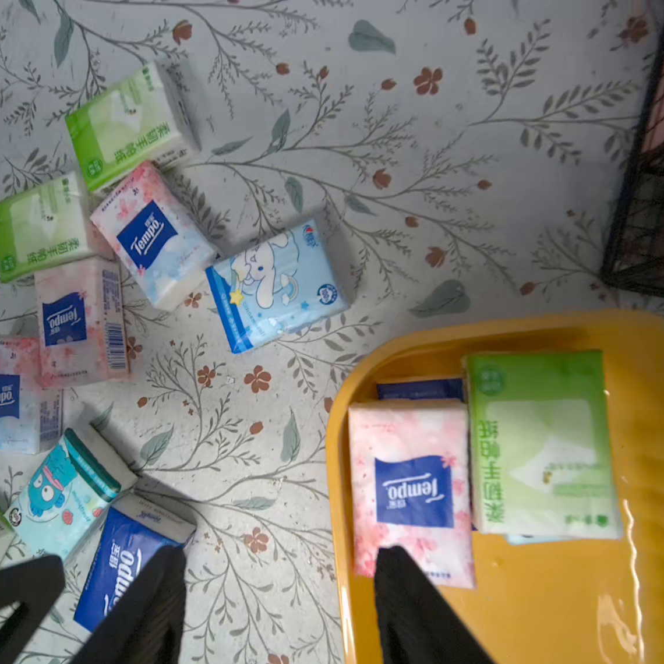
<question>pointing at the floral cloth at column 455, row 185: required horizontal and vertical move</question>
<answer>0.103 m right, then 0.061 m up</answer>
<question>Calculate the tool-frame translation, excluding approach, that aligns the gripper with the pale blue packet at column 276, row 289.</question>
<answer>0.007 m left, then 0.010 m up</answer>
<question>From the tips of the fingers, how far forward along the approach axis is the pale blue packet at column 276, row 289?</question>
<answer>Approx. 0.158 m</answer>
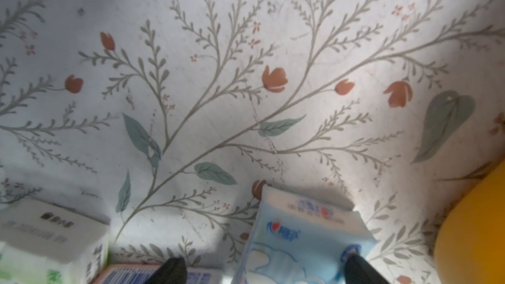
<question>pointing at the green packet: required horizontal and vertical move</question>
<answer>0.110 m left, then 0.003 m up</answer>
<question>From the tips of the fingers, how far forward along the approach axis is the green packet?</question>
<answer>Approx. 0.008 m</answer>
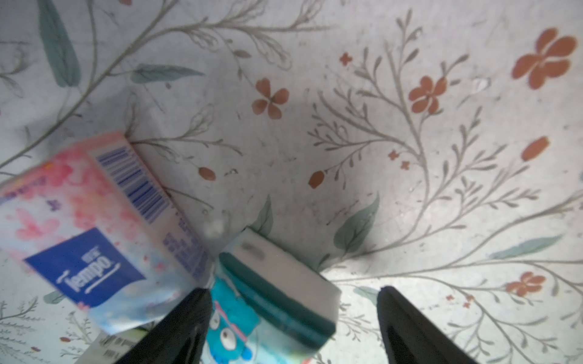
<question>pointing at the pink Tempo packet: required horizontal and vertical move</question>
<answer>0.069 m left, then 0.043 m up</answer>
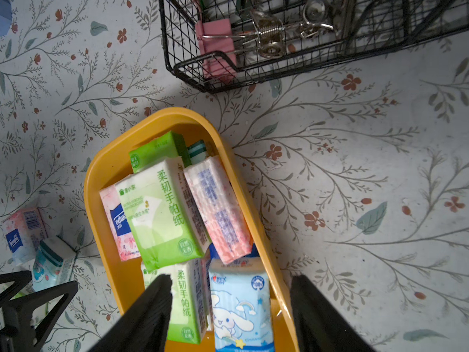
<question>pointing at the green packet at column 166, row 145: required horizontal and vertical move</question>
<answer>0.064 m left, then 0.025 m up</answer>
